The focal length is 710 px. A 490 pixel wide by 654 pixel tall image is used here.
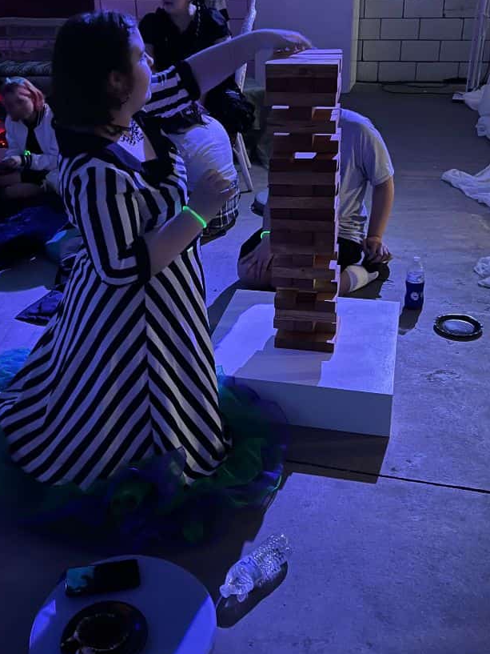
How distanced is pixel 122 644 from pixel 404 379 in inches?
52.4

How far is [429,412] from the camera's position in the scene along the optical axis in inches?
88.1

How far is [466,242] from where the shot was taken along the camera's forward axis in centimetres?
345

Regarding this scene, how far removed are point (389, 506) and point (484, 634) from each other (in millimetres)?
411

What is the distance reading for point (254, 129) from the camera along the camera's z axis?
4.78 metres

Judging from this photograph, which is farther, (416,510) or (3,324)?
(3,324)

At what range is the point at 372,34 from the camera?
21.6 feet

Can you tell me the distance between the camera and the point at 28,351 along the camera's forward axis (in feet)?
8.24

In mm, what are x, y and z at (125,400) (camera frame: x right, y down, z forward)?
(-292, 179, 1765)

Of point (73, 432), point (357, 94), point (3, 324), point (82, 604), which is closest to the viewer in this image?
point (82, 604)

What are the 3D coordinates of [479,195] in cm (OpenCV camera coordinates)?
(131, -73, 398)

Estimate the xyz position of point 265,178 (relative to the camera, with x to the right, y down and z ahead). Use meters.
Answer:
(0.13, -0.94, 4.51)

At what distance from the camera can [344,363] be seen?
2219 mm

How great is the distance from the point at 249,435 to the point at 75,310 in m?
0.62

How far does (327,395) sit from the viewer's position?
2109 mm

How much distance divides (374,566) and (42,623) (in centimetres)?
75

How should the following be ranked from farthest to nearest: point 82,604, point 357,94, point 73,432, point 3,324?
point 357,94 → point 3,324 → point 73,432 → point 82,604

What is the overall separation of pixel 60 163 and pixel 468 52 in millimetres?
5887

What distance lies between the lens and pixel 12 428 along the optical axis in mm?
1931

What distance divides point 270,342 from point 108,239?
36.4 inches

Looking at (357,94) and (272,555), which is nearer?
(272,555)

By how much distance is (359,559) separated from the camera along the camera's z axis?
5.68 ft

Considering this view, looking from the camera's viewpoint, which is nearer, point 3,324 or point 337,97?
point 337,97
